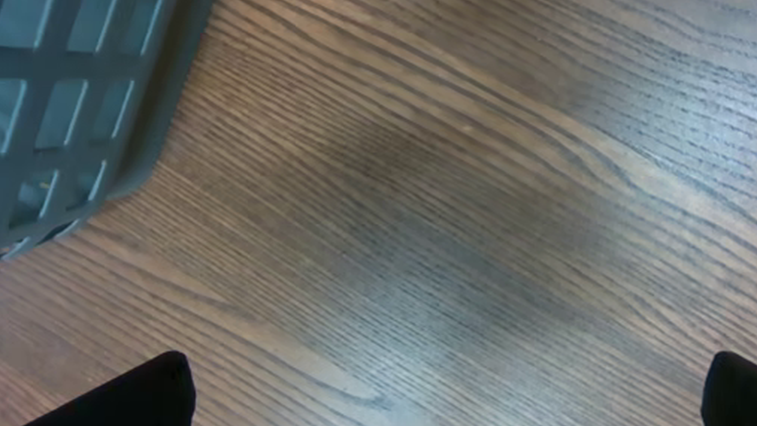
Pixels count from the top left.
Operator: how far in front of the tool tip is the grey plastic basket at (85, 6), along the approach
Give it in cm. No need to be exact. Tell me briefly.
Robot: About 10 centimetres, forward only.
Operator: Which horizontal and vertical shift centers the end effector on the grey plastic basket at (85, 6), in cm? No need to be exact. Reply in plain English.
Robot: 12 centimetres left and 6 centimetres up to line up with the grey plastic basket at (85, 6).
